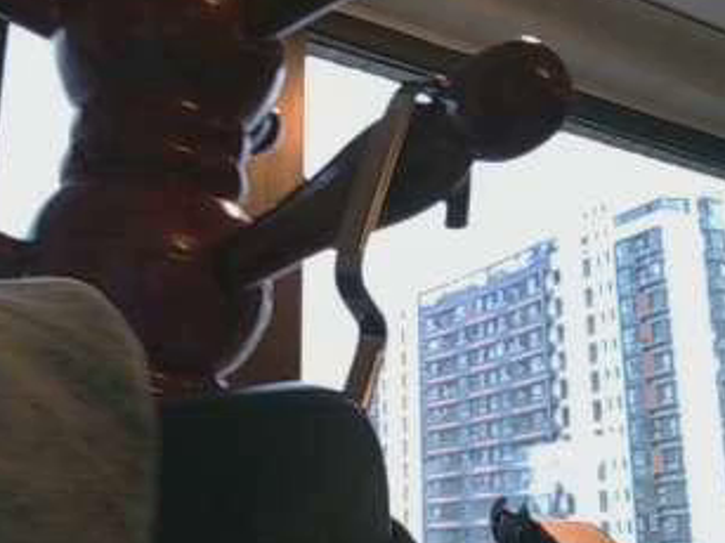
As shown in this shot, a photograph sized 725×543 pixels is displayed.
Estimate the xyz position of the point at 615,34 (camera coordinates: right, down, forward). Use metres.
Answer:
(0.532, -0.505, 2.082)

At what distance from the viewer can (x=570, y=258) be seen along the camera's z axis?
2.126 meters

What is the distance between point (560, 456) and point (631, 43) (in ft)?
2.974

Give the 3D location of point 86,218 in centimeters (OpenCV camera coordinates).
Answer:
(-8.6, -1.7, 28.2)

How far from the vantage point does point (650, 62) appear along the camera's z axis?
2155mm

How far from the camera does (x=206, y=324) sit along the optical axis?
0.950ft

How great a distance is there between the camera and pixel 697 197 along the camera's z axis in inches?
95.08

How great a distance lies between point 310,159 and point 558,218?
0.678 m

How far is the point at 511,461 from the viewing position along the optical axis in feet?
6.236

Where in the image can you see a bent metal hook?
[357, 230]

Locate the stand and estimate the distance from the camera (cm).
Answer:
(168,46), 29.8 cm

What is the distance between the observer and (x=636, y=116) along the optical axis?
7.564 feet

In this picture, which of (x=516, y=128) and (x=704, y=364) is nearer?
(x=516, y=128)

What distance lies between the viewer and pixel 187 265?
28.5 cm

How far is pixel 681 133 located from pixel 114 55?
7.422ft

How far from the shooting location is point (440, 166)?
0.243 m

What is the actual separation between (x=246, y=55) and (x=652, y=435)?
6.506 ft
